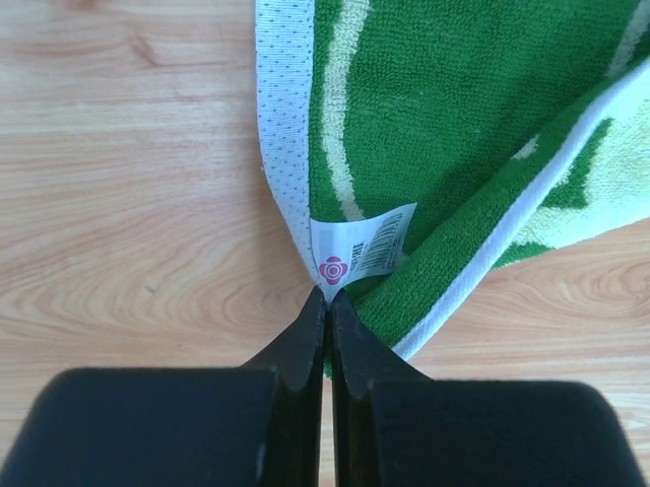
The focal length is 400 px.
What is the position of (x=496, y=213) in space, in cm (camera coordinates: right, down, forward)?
(5.3, -1.1, 12.8)

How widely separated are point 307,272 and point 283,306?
0.061 ft

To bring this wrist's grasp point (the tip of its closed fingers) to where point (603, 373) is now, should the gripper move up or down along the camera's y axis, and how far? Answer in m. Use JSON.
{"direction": "down", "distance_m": 0.043}

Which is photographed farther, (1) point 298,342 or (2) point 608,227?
(2) point 608,227

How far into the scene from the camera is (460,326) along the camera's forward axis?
173mm

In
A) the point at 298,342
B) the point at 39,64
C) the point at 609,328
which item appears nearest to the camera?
the point at 298,342

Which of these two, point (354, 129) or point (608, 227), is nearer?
point (354, 129)

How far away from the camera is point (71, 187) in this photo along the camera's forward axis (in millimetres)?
132

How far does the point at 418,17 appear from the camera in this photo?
115mm

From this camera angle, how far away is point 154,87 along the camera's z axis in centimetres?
12.1

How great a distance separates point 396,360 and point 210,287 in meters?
0.093

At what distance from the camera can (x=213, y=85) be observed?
4.81 inches

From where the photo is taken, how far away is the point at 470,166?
13.7 centimetres

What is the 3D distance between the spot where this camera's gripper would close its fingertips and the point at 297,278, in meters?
0.016

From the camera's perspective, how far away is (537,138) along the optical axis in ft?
0.429

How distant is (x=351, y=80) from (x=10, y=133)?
10.8cm

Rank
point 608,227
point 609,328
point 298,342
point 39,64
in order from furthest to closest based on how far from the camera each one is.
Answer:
1. point 609,328
2. point 608,227
3. point 39,64
4. point 298,342

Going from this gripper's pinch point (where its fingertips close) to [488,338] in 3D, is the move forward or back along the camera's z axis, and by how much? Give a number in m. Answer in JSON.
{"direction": "forward", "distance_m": 0.029}

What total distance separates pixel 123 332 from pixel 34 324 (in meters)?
0.034

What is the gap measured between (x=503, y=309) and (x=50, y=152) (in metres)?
0.181

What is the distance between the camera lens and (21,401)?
0.171 metres

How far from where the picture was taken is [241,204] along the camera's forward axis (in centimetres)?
14.0

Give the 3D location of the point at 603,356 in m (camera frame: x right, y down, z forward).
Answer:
(0.132, 0.053, 0.190)

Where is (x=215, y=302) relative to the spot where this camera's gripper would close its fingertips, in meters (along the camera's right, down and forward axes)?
(-0.045, 0.002, 0.008)

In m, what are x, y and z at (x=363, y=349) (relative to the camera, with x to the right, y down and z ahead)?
(0.007, 0.023, 0.088)
